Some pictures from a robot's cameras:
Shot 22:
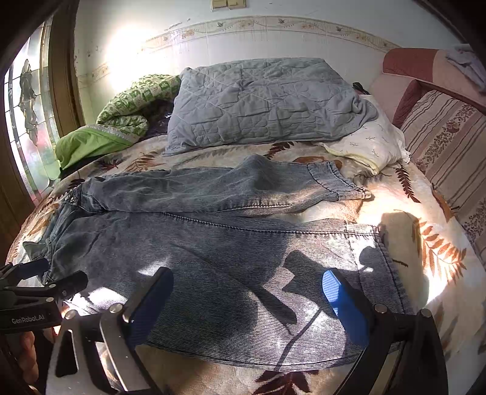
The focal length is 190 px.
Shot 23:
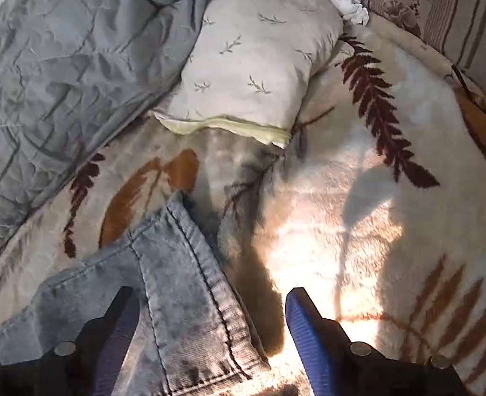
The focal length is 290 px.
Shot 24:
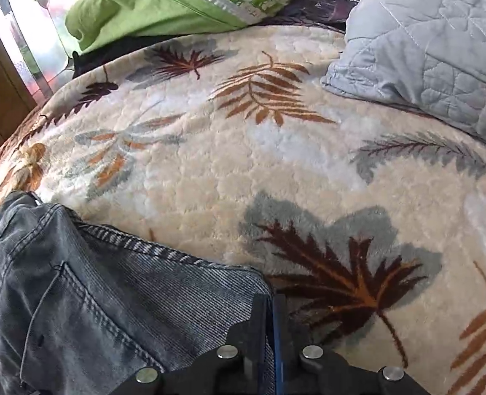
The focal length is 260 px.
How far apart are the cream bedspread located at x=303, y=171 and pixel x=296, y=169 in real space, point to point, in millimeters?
~6 millimetres

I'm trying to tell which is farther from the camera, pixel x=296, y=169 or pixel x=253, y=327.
pixel x=296, y=169

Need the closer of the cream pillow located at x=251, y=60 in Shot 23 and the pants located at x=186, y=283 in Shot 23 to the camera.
the pants

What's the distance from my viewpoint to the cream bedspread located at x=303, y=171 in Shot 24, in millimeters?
~213 millimetres

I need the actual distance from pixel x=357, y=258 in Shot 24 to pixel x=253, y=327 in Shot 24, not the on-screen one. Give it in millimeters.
~106 millimetres

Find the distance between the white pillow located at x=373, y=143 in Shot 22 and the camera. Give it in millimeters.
~367 millimetres

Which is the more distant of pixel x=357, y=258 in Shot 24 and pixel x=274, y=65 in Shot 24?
pixel x=274, y=65 in Shot 24

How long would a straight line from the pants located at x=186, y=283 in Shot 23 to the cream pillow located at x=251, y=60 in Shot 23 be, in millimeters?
~194 millimetres

